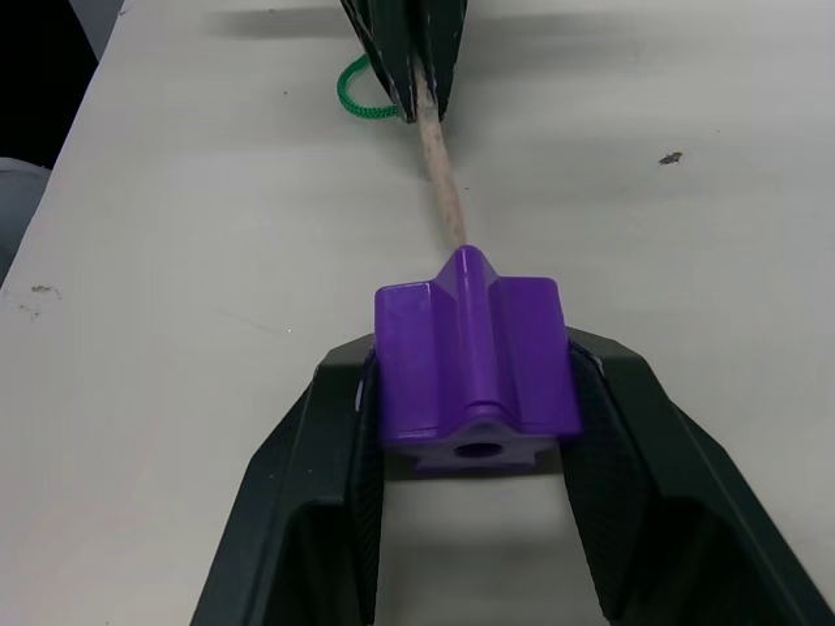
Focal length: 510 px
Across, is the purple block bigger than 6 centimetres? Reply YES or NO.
NO
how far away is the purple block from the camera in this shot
approximately 6.9 centimetres
